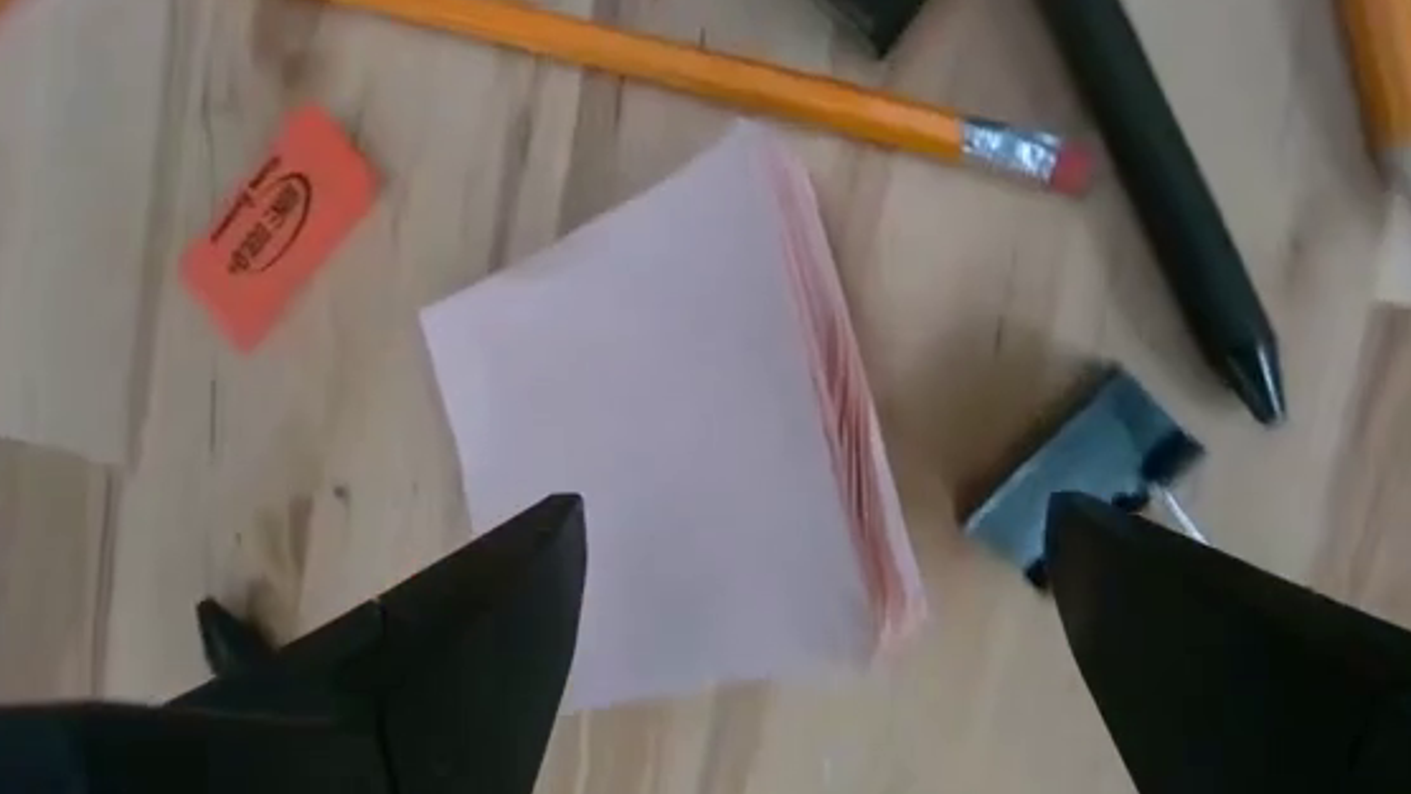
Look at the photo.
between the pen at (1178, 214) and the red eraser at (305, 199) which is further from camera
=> The red eraser
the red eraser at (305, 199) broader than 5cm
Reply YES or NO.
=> NO
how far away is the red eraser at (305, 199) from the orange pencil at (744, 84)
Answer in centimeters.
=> 8.7cm
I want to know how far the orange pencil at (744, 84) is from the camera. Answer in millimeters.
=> 136mm
